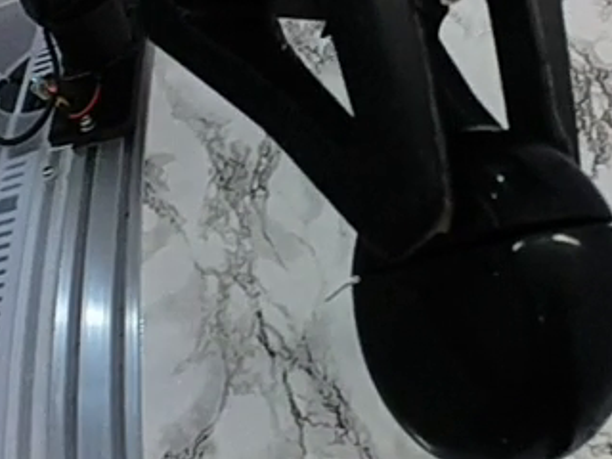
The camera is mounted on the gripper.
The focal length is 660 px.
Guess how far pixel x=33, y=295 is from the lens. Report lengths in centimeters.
39.9 centimeters
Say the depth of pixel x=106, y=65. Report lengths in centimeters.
49.7 centimeters
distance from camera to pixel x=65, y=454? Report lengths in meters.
0.330 meters
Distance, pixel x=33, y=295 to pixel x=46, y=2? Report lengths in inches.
7.9 inches
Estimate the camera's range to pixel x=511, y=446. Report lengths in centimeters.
7.7 centimeters
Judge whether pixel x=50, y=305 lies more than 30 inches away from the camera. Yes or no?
no
